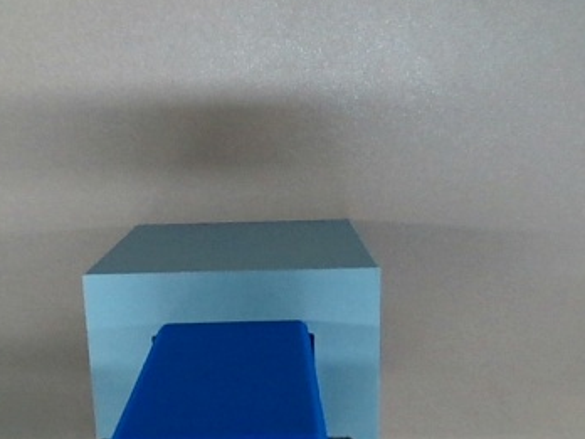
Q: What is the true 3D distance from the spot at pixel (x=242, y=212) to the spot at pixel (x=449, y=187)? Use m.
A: Roughly 0.087 m in a straight line.
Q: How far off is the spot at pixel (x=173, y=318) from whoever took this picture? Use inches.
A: Approximately 7.9 in.
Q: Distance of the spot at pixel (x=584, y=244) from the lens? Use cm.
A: Around 28.1 cm.
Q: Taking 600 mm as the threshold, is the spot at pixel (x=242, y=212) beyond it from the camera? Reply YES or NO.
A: NO
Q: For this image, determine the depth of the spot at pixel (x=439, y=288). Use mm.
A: It's 282 mm away.
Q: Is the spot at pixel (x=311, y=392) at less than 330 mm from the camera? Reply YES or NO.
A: YES
